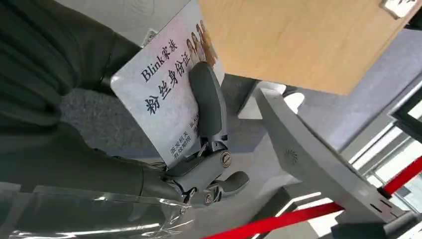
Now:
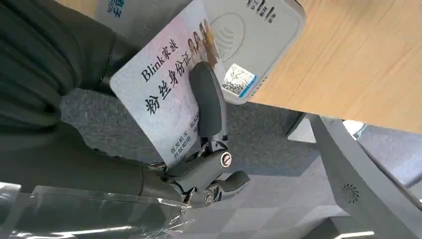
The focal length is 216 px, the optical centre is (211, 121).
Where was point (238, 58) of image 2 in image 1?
[154, 25]
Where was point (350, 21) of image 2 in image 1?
out of view
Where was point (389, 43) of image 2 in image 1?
[274, 17]
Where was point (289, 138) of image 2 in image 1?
[239, 116]
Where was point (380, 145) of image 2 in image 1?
[316, 117]
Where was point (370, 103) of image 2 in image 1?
[272, 65]
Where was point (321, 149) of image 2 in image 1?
[267, 125]
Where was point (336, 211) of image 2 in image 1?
[287, 180]
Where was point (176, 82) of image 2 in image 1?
moved
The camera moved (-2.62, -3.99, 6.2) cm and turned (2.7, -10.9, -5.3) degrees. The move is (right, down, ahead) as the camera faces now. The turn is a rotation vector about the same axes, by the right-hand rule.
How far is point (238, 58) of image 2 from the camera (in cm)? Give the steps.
Same point in image 1: (154, 25)
Lens distortion: small
Without the rotation = (154, 25) rotated by (-2.7, 10.9, 5.3) degrees = (205, 37)
Disparity in x = 205 - 238 = -33 px
Pixels from centre = 205 - 211 = -6 px
Depth = (focal length · move right - pixels from centre · move ahead) / disparity = (216 · (-2.62) - (-6) · 6.2) / (-33) = (-565.92 - (-37.2)) / (-33) = -528.72 / (-33) = 16.0 cm
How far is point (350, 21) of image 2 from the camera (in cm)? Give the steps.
Same point in image 1: out of view, so can't triangulate
Estimated depth ≈ 18.7 cm
